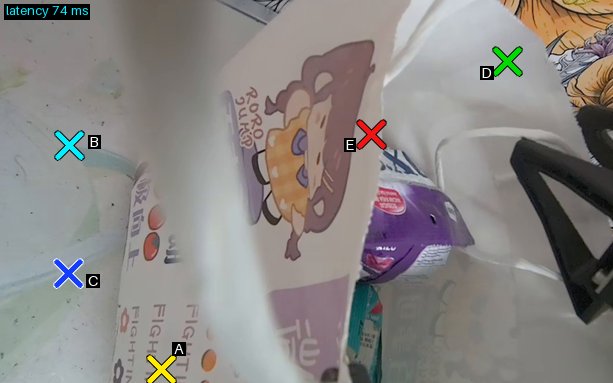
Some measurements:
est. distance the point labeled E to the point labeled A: 15.6 cm
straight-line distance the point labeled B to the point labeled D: 30.4 cm
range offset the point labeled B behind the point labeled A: 11.0 cm
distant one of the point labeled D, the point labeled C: the point labeled C
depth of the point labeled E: 10.4 cm
